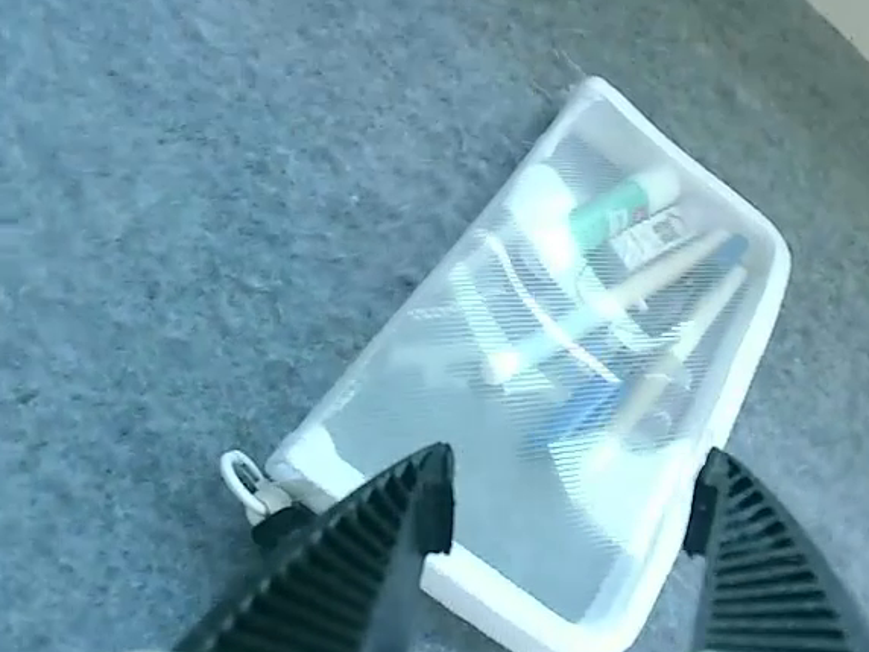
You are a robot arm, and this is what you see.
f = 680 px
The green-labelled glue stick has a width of 1.9 cm.
